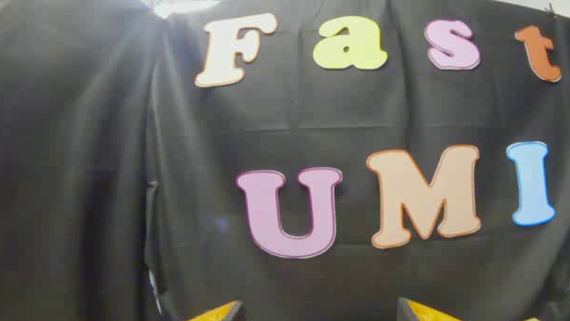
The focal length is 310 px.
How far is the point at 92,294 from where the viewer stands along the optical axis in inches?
25.30

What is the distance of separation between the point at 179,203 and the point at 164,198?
56mm

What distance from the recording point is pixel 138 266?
2.648 ft

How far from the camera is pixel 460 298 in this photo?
0.71 m

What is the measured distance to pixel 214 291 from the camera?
0.82 m

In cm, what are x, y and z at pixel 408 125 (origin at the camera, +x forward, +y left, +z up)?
(82.4, -34.6, 11.9)

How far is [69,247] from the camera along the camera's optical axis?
2.029 feet

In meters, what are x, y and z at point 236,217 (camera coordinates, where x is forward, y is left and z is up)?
(0.848, 0.138, -0.182)

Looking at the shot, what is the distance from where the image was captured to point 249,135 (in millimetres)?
885

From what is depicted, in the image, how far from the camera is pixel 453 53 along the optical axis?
0.84 meters

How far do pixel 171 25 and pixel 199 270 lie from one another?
97.3 cm

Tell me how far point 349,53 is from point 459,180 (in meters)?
0.55

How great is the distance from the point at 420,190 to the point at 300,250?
1.253 ft

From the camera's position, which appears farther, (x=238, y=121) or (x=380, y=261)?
(x=238, y=121)

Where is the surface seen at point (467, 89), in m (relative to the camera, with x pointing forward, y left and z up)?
(0.815, -0.552, 0.266)

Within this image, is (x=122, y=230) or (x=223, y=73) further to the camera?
(x=223, y=73)

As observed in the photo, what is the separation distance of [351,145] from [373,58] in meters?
0.33

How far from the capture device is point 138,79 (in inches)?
36.67

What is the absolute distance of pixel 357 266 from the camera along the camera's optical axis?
773mm

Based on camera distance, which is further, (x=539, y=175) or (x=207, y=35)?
(x=207, y=35)

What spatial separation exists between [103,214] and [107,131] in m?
0.27
